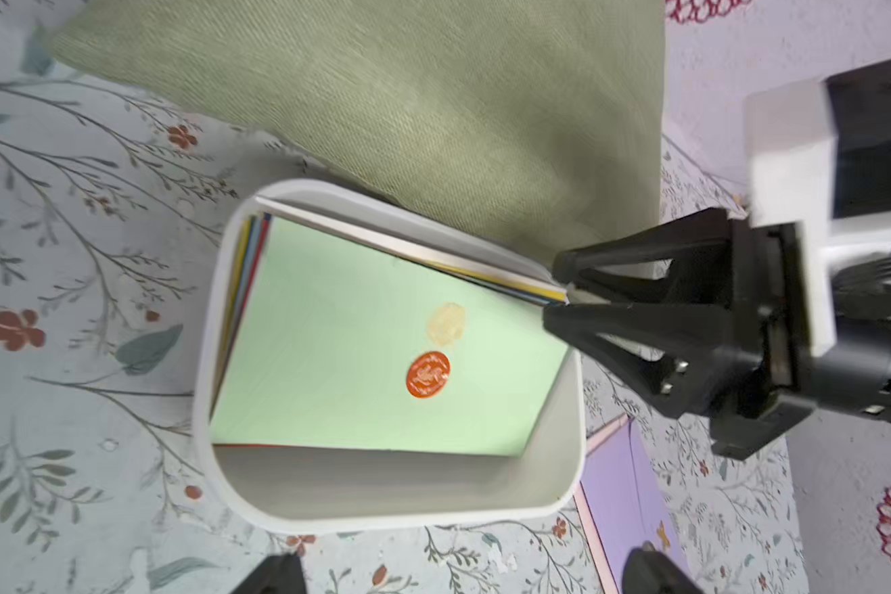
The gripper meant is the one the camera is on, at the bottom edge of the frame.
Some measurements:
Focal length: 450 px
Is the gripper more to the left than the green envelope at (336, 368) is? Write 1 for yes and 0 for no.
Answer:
0
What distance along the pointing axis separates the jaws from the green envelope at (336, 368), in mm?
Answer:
Only counting the approach direction, the green envelope at (336, 368) is forward of the fingertip plane by 132 mm.
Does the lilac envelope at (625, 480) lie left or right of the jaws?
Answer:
With respect to the fingers, the lilac envelope at (625, 480) is located on the right.
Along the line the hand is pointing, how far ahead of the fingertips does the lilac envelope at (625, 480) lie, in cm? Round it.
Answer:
The along-axis distance from the fingertips to the lilac envelope at (625, 480) works out to 26 cm.
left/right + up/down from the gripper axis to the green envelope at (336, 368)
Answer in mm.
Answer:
In the gripper frame, pointing the fingers straight at the green envelope at (336, 368) calls for a shift of 71 mm to the left and 36 mm down.
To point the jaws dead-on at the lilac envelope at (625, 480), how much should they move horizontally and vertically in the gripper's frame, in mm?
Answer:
To center the lilac envelope at (625, 480) on the tool axis, the gripper moves 142 mm to the right and 237 mm down.
